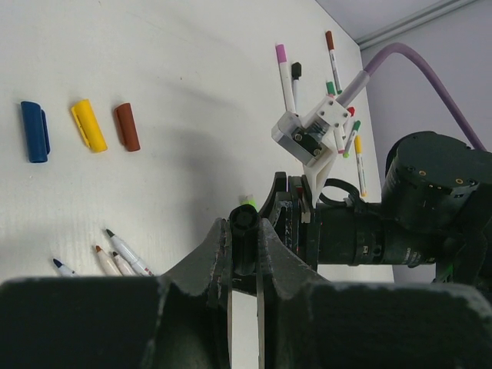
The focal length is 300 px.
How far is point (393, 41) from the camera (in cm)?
82.1
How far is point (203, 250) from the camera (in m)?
0.098
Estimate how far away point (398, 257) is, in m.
0.255
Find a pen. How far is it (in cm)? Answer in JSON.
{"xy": [137, 264], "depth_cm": 25.1}
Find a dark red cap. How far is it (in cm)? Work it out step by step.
Location: (128, 137)
Edges: (121, 104), (132, 151)
Size in the image = √((132 − 121)² + (151 − 104)²) = 48 px
Real size ≈ 4.1 cm
Distance = focal length × real size ÷ size in the image = 300 × 4.1 ÷ 48 = 25.6 cm
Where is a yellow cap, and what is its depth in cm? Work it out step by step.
Location: (82, 111)
Edges: (78, 102), (98, 151)
Size in the image = √((98 − 78)² + (151 − 102)²) = 53 px
Real size ≈ 4.0 cm
Distance = focal length × real size ÷ size in the image = 300 × 4.0 ÷ 53 = 22.6 cm
